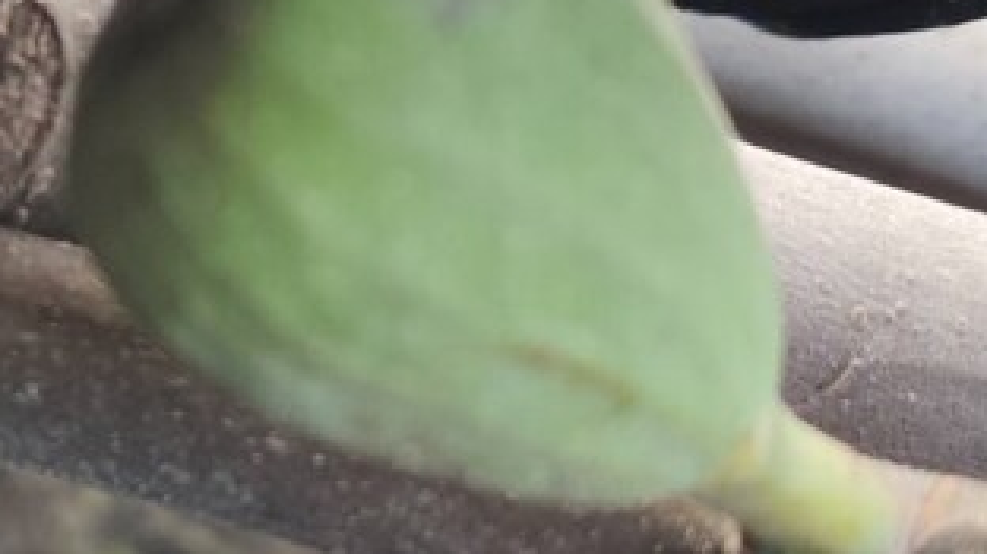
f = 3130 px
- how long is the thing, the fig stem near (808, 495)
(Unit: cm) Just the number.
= 1.2
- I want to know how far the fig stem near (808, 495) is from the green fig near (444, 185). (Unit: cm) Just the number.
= 4.0
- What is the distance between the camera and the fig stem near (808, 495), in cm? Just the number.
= 20.3
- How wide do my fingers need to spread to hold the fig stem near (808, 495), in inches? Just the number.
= 0.3
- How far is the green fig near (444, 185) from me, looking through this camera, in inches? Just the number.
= 7.1
